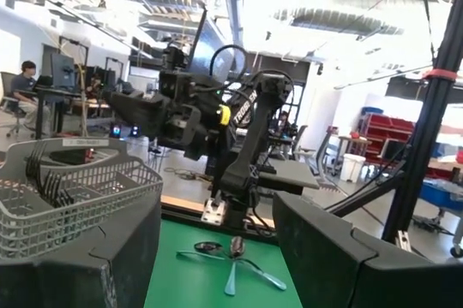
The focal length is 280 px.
**Question:** How far should you strafe to line up with the light blue handle seen at (230, 287)? I need it in centimeters.
**Answer:** 4.6 centimeters right to line up with the light blue handle seen at (230, 287).

**Question:** How far into the scene is the light blue handle seen at (230, 287), counting from the camera? I need it in centimeters.
**Answer:** Somewhere near 47.7 centimeters.

**Question:** The light blue handle seen at (230, 287): does the gripper go up or down in its camera picture to point straight at it?
**Answer:** Down, toward the light blue handle seen at (230, 287).

